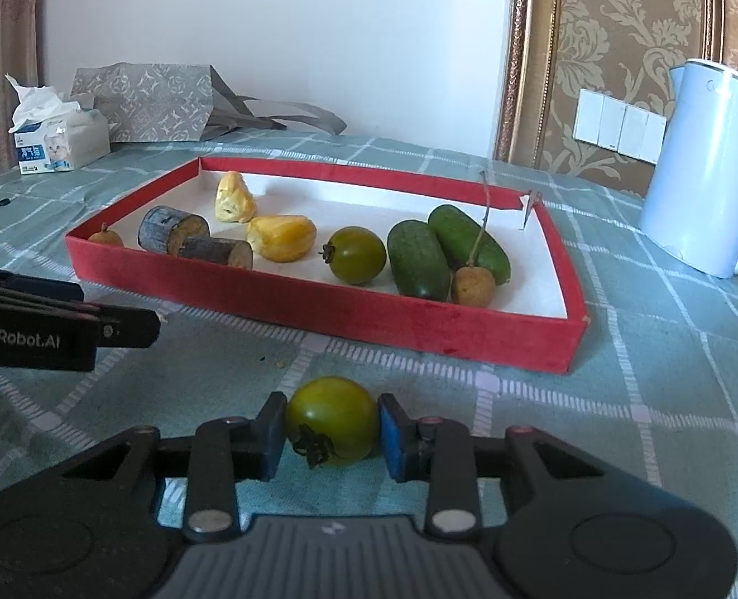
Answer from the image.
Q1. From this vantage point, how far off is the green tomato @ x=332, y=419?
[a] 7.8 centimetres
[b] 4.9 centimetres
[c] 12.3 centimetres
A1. [c]

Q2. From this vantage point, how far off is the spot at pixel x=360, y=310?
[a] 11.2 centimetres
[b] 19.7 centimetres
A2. [b]

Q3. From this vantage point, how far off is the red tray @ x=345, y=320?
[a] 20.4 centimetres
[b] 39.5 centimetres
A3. [a]

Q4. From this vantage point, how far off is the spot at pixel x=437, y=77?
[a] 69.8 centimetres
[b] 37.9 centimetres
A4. [a]

